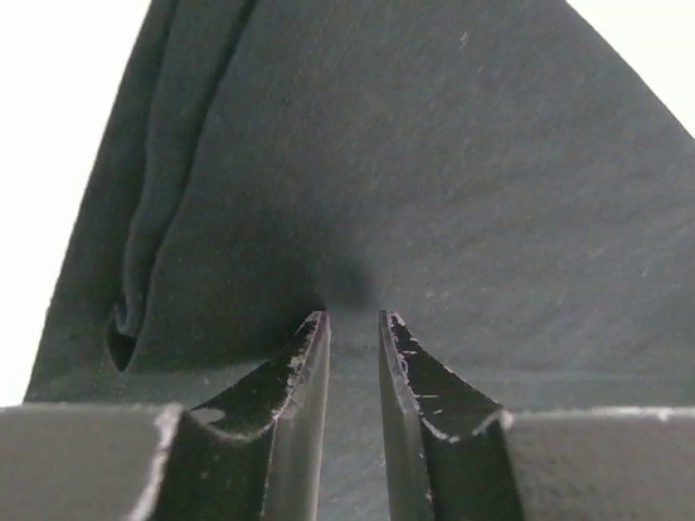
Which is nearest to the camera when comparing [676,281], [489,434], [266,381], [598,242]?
[489,434]

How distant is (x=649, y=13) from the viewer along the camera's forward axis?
15.6 cm

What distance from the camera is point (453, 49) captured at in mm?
124

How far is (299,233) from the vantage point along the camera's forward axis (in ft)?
0.428

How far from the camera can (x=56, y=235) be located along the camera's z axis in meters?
0.109

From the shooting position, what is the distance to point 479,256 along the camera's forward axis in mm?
173

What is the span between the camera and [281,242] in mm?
129

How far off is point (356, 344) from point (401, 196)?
54 mm

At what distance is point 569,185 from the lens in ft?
0.580

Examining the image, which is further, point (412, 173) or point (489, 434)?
point (412, 173)

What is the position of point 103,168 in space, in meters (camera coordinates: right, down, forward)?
(-0.051, -0.019, 0.101)

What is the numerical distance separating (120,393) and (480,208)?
4.71 inches

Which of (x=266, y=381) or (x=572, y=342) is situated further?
(x=572, y=342)

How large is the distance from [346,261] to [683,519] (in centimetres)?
11.8

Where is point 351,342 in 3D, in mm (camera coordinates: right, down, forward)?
(1, 27, 163)

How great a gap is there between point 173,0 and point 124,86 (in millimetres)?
19

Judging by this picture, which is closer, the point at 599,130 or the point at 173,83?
the point at 173,83

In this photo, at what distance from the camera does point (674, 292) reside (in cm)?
27.4

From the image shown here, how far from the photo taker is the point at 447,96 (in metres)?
0.131

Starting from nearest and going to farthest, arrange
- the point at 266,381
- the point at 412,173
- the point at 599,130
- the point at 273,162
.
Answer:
the point at 266,381 → the point at 273,162 → the point at 412,173 → the point at 599,130

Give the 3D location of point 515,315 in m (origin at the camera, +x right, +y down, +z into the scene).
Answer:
(0.070, 0.023, 0.203)

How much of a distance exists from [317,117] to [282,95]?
1.1cm
